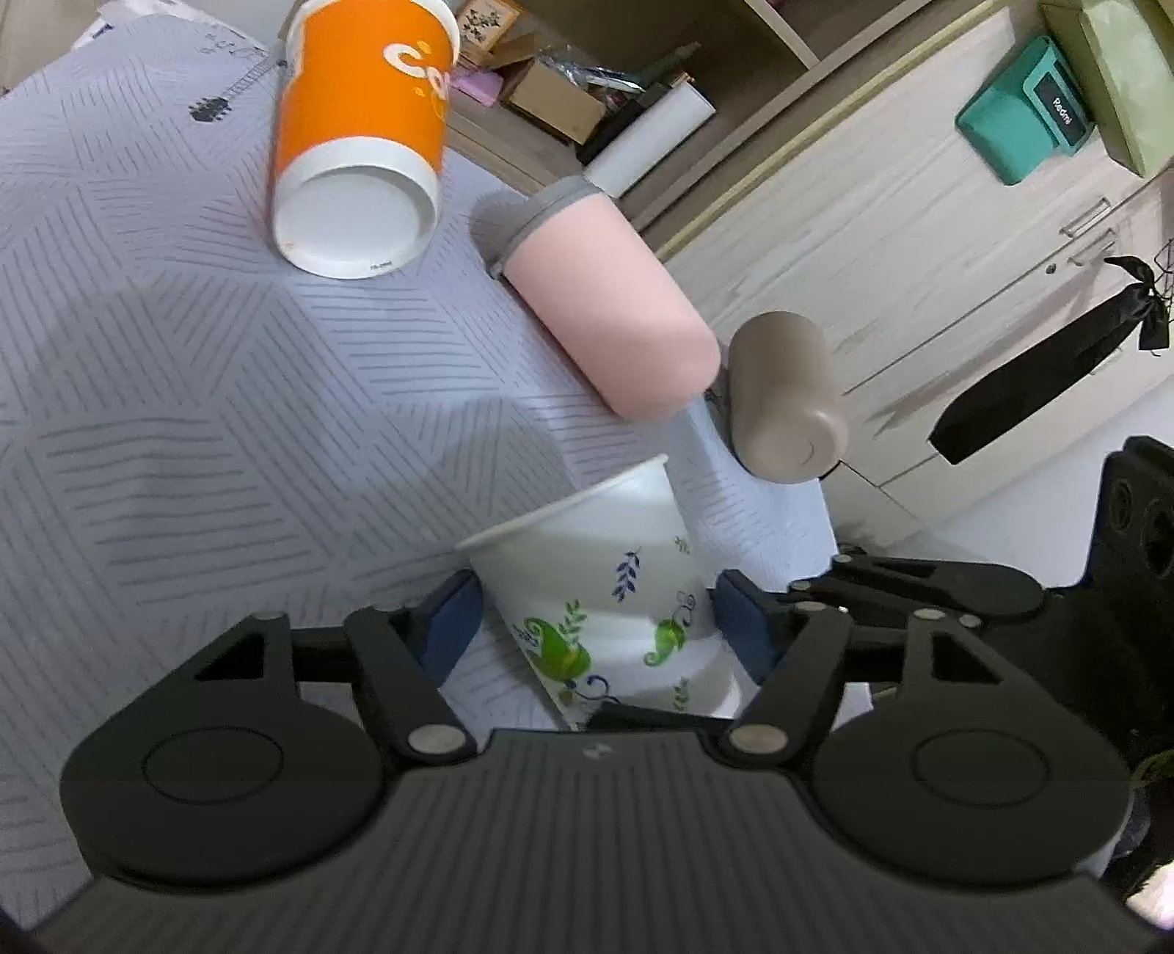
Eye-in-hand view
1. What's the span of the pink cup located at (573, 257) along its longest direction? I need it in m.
0.116
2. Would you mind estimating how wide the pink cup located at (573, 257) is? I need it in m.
0.058
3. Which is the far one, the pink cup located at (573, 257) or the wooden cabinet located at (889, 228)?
wooden cabinet
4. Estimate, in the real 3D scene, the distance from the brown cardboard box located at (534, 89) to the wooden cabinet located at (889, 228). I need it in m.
0.460
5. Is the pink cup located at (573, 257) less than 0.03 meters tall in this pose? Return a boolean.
false
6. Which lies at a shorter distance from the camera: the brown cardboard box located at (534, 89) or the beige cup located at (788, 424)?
beige cup
